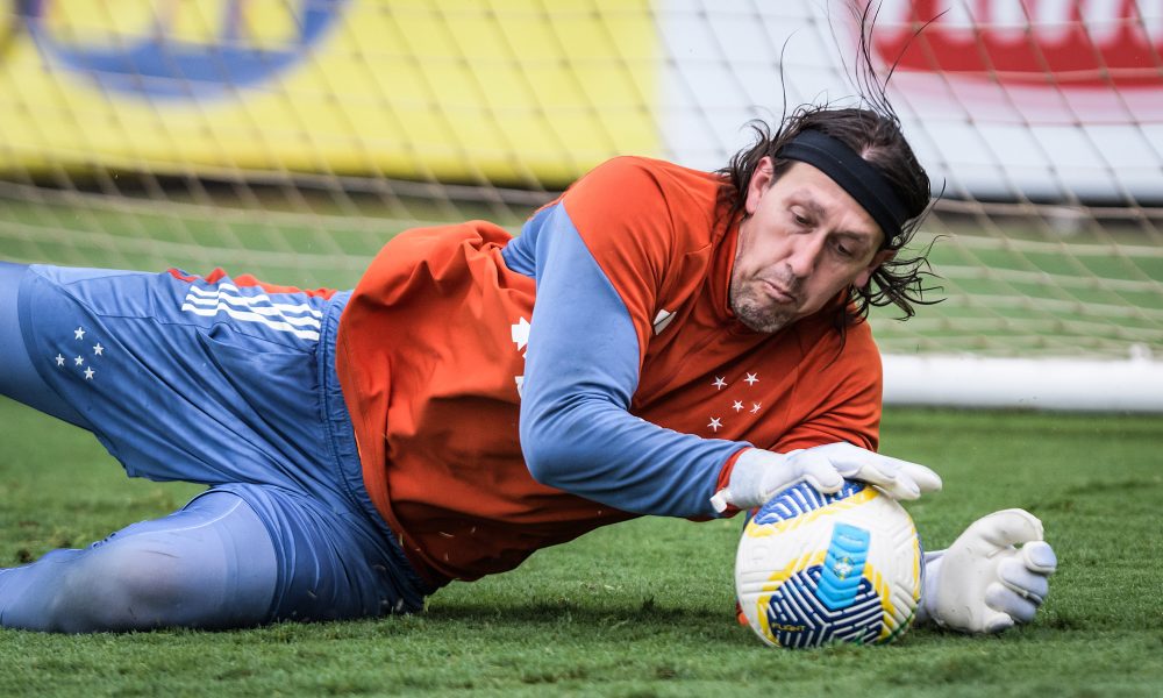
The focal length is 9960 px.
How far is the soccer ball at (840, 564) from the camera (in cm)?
1160.1
